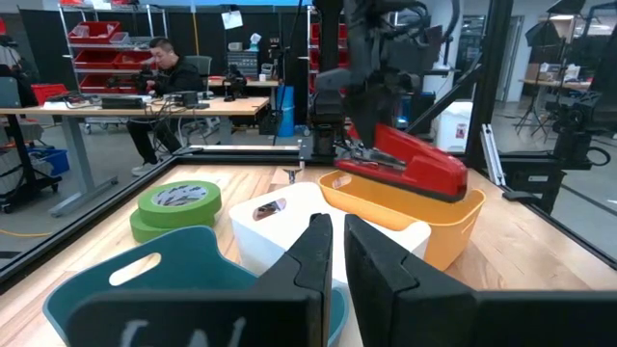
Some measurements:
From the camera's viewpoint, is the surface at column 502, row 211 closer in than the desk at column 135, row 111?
Yep.

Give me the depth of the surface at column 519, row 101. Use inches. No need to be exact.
~165 in.

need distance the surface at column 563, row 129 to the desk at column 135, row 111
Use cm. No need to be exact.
~217 cm.

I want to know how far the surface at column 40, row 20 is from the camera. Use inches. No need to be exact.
~164 in.

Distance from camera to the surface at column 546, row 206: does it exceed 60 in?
Nope.

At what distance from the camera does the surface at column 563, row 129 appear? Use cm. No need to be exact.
~74 cm.

